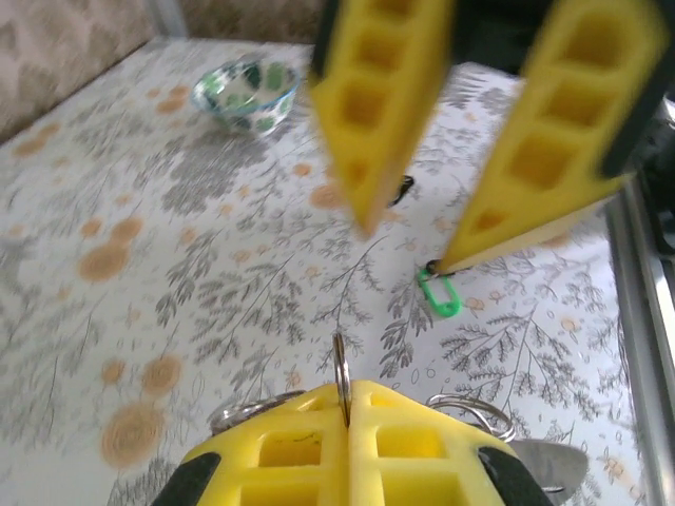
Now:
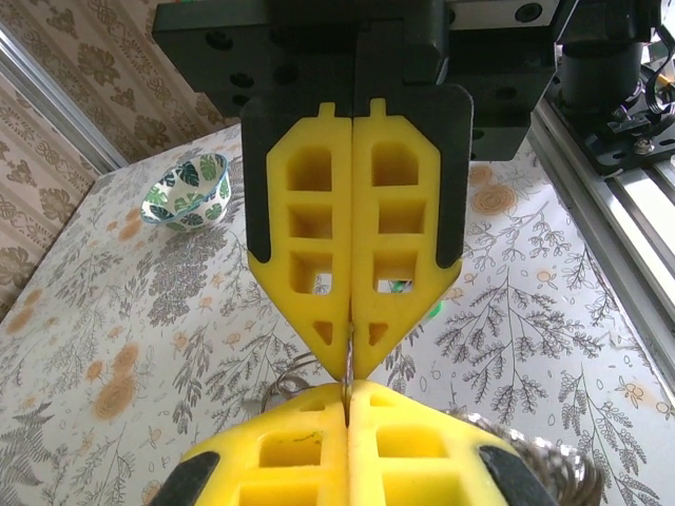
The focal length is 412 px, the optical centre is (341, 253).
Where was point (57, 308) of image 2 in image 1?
[71, 151]
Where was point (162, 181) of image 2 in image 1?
[224, 71]
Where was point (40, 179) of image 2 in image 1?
[96, 14]
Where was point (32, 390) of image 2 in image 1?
[21, 220]
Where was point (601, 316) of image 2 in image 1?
[610, 386]
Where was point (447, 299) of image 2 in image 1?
[466, 307]
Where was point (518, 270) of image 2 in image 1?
[545, 309]
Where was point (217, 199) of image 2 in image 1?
[272, 114]
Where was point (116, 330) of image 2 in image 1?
[125, 198]
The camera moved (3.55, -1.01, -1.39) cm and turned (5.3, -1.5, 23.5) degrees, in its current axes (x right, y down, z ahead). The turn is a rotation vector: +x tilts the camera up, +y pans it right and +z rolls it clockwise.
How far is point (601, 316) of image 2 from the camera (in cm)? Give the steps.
Same point in image 1: (610, 386)
Lens distortion: small
Corrected for the turn = (610, 386) rotated by (-5.3, 1.5, -23.5) degrees = (672, 304)
Disparity in x = 672 - 601 = 71 px
Pixels from centre = 672 - 341 = 331 px
Depth = (focal length * move right - pixels from centre * move ahead) / disparity = (412 * 3.55 - 331 * (-1.39)) / 71 = (1462.6 - (-460.09)) / 71 = 1922.69 / 71 = 27.1 cm
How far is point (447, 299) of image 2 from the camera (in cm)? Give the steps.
Same point in image 1: (466, 307)
Lens distortion: small
Corrected for the turn = (466, 307) rotated by (-5.3, 1.5, -23.5) degrees = (498, 288)
Disparity in x = 498 - 447 = 51 px
Pixels from centre = 498 - 341 = 157 px
Depth = (focal length * move right - pixels from centre * move ahead) / disparity = (412 * 3.55 - 157 * (-1.39)) / 51 = (1462.6 - (-218.23)) / 51 = 1680.83 / 51 = 33.0 cm
